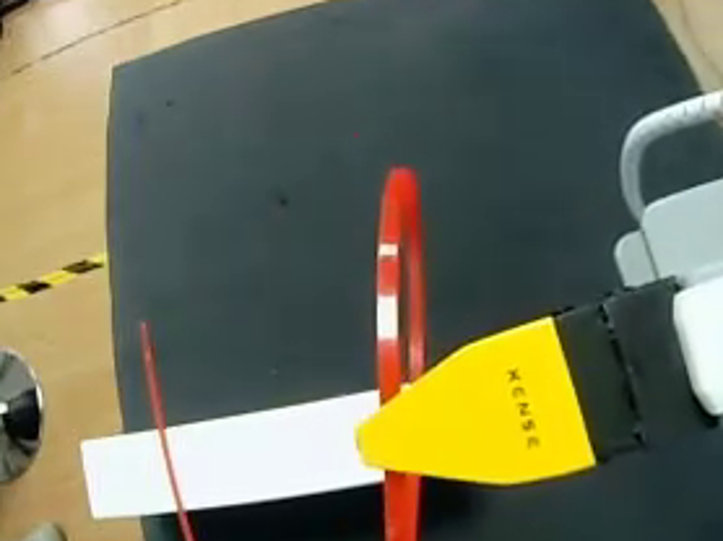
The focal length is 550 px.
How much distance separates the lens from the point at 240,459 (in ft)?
1.20

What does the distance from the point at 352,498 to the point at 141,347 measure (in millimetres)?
251

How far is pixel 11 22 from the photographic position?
6.092 ft

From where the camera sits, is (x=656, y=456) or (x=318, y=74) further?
(x=318, y=74)

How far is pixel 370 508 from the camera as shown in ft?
1.46

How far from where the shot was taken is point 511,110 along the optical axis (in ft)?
1.79

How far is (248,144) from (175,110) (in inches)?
4.38

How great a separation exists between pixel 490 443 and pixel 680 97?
60.3cm

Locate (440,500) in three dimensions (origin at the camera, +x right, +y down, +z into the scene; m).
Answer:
(0.067, 0.198, 0.443)

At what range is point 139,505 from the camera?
362mm

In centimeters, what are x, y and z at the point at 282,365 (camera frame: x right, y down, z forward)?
(-7.3, 8.5, 49.2)

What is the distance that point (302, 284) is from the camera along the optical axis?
51.3 cm

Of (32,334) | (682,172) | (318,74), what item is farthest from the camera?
(32,334)

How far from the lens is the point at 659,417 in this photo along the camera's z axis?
76 mm

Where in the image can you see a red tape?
[396, 334]

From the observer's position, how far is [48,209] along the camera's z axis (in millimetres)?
1511

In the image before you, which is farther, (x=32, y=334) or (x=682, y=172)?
(x=32, y=334)

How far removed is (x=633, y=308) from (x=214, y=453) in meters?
0.35
